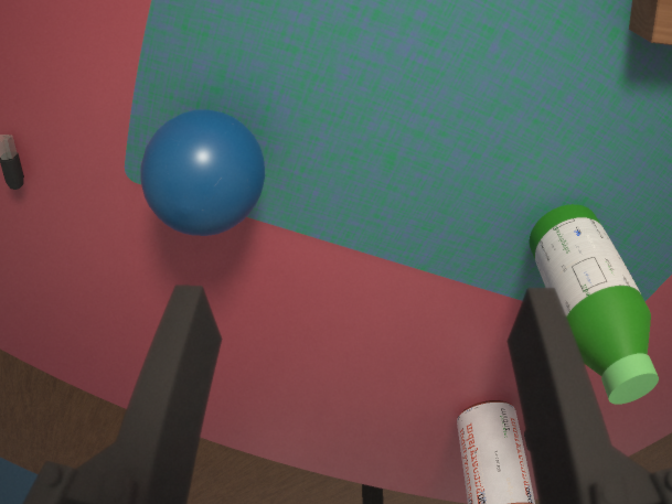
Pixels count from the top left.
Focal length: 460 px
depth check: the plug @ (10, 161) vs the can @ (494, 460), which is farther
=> the can
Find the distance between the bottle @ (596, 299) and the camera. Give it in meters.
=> 0.222 meters
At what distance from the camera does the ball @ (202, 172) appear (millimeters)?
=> 203 millimeters
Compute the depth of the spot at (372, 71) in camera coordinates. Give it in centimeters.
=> 22.9 centimeters
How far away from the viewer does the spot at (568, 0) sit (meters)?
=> 0.192 meters
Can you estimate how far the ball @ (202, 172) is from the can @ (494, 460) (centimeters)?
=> 37.0 centimeters
